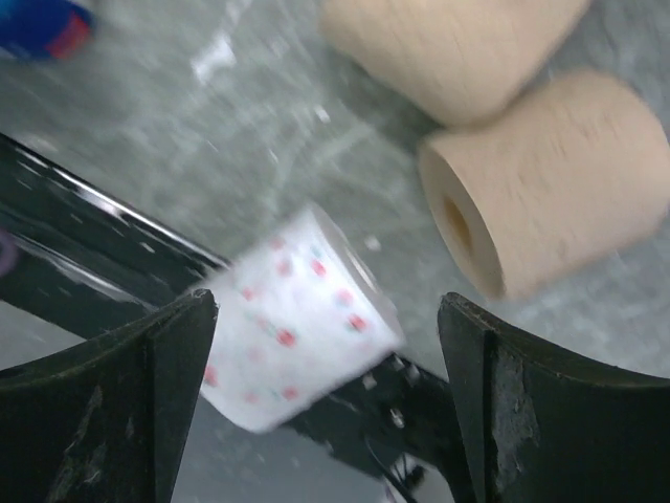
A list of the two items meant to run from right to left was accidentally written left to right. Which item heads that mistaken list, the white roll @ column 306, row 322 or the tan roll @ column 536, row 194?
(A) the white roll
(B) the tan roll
A
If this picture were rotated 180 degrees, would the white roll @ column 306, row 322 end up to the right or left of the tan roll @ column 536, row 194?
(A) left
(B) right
B
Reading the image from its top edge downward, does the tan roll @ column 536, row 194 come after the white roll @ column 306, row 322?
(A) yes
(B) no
B
